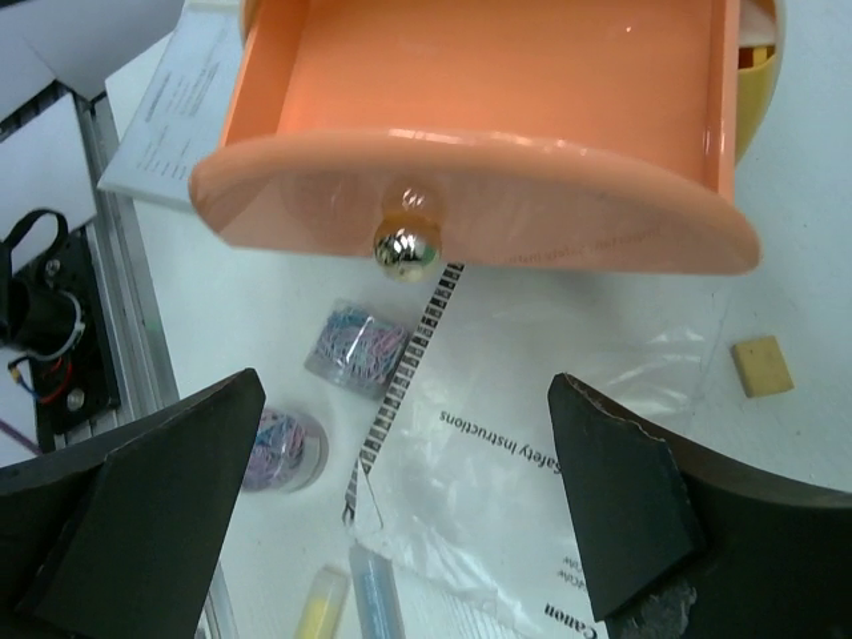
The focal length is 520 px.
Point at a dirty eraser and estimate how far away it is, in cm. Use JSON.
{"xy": [759, 358], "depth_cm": 30.1}
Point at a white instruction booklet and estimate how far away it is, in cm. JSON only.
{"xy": [457, 495], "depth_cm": 33.4}
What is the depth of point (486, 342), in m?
0.36
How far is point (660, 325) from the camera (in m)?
0.33
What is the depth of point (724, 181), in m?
0.15
